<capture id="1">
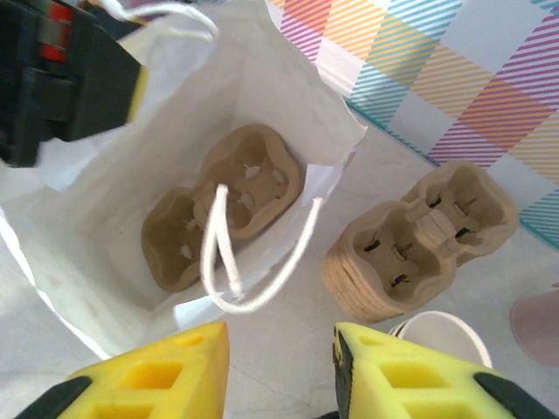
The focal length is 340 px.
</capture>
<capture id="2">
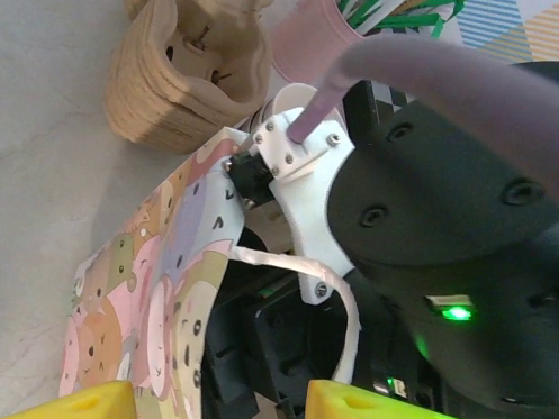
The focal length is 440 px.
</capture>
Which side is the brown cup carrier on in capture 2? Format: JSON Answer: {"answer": "left"}
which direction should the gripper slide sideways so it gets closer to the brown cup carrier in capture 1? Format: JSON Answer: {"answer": "right"}
